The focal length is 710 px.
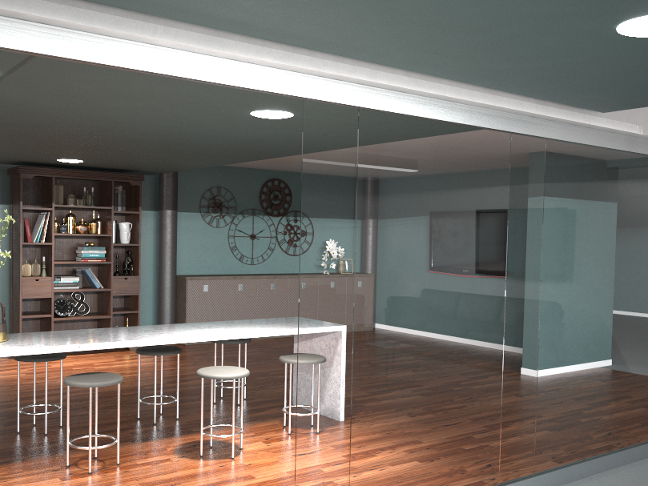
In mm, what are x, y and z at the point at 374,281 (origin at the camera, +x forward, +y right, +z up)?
(3049, 217, -166)

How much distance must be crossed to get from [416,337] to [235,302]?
5.87 meters

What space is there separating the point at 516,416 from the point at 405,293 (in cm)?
105

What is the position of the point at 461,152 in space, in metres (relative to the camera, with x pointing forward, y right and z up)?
(3.35, 0.65, 0.42)

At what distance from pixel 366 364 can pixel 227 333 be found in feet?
5.67

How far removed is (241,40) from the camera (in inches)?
99.6

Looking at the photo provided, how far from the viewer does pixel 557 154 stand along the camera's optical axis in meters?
3.80

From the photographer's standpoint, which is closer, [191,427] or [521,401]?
[521,401]

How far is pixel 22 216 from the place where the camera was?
7.66 m

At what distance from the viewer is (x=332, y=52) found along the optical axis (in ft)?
8.87

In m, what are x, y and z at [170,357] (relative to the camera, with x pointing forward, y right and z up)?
(7.60, -1.66, -1.23)

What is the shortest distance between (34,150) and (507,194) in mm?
4428

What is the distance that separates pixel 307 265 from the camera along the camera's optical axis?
285 cm

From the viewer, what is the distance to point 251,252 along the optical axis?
9465mm

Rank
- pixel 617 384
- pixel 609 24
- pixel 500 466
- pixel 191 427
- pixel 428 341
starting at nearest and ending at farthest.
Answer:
pixel 609 24 → pixel 428 341 → pixel 500 466 → pixel 617 384 → pixel 191 427

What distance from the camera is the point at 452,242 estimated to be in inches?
131

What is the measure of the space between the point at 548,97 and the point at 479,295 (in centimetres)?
101

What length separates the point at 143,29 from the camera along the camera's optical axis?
2.31 metres

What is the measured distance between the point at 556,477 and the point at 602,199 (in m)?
1.58

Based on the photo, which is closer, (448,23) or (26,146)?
(448,23)

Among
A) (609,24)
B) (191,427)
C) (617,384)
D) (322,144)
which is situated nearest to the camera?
(609,24)

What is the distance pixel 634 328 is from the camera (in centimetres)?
431

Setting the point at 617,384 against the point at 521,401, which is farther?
the point at 617,384
